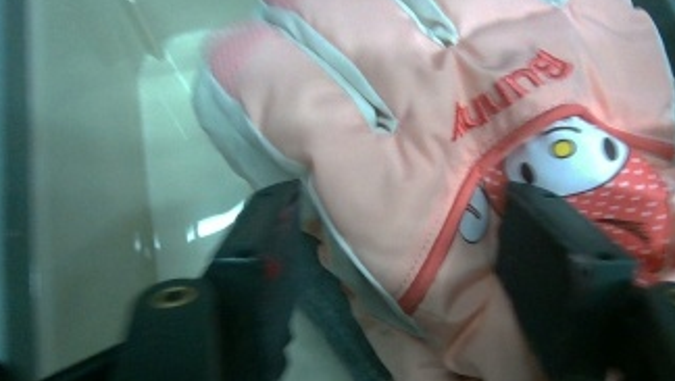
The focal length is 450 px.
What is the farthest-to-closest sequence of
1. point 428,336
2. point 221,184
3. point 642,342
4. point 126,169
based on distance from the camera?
point 221,184
point 126,169
point 428,336
point 642,342

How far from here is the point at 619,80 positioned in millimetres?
104

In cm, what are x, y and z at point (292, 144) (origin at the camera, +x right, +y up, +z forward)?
(-0.9, 1.0, 9.8)

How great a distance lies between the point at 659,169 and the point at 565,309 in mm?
59

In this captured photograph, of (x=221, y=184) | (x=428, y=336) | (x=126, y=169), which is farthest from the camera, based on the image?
(x=221, y=184)

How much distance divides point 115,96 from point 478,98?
0.142 m

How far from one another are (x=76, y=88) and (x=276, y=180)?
8.6 centimetres

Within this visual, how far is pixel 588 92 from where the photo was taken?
0.322ft

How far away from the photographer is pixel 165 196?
7.49 inches

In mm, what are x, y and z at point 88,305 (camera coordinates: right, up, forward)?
(-66, -30, 122)

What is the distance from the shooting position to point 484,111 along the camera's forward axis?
0.326 feet

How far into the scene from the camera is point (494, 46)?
0.333 feet

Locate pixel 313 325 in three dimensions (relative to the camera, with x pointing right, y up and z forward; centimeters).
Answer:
(-0.9, -5.2, 17.4)

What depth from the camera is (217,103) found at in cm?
10.5

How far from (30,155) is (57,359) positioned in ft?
0.161

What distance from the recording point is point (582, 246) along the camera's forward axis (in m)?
0.066

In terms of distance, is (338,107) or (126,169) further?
(126,169)

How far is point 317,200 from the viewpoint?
95mm

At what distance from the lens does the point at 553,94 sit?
9.5 centimetres

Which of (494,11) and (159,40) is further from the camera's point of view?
(159,40)

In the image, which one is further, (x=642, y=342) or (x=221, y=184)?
(x=221, y=184)

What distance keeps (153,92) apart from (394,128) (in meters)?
0.145

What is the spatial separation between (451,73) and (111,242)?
0.114 meters
